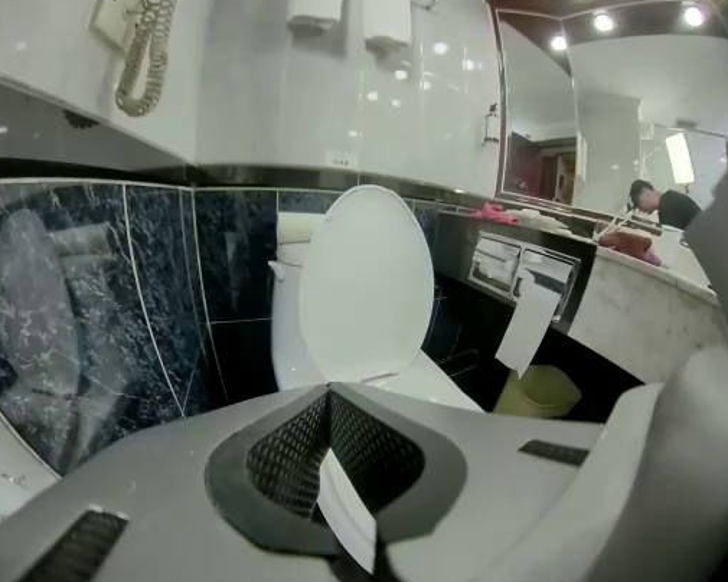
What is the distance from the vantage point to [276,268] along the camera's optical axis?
48.8cm

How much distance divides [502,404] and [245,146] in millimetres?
1192

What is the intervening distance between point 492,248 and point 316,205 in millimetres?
547

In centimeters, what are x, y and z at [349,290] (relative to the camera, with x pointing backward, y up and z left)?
(-47.2, 0.1, 3.1)

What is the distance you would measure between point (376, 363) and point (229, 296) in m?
0.46

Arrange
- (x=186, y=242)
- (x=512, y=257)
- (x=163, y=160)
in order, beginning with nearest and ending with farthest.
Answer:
(x=163, y=160) < (x=186, y=242) < (x=512, y=257)

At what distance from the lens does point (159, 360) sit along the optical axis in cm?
24.0

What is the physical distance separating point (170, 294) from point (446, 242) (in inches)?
33.06

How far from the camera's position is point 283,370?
1.686ft

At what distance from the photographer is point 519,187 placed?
87.1cm

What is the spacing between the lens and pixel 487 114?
0.69m

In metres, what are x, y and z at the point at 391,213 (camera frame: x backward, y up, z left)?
(-0.489, 0.178, -0.066)

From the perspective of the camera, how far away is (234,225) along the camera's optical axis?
0.50 meters

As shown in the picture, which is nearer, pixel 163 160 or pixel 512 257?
pixel 163 160

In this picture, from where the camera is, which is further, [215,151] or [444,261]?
[444,261]

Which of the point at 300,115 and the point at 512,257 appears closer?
the point at 300,115

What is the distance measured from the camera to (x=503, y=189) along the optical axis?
0.89 metres

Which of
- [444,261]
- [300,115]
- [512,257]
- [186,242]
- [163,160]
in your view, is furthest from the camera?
[444,261]

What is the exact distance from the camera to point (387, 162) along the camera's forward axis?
62.6 centimetres

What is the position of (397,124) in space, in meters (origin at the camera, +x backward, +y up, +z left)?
(-0.589, 0.526, -0.123)

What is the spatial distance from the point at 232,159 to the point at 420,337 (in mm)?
681

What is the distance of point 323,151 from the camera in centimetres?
53.1

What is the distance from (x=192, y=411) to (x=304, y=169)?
66.1cm
